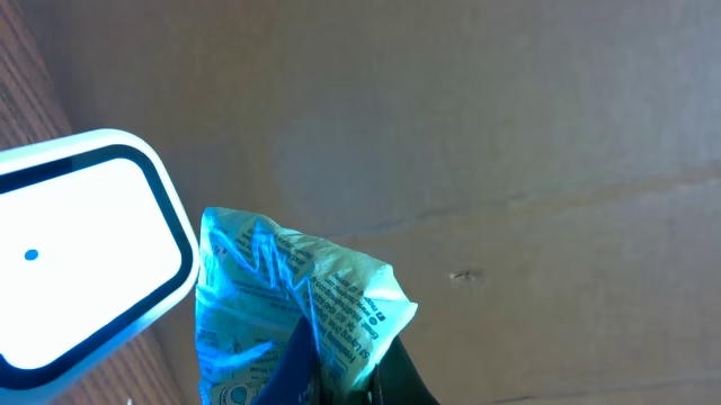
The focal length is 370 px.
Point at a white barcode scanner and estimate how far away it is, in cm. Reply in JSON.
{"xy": [98, 245], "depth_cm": 14.5}
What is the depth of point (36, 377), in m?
0.121
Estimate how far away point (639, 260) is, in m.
0.222
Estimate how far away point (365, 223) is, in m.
0.241
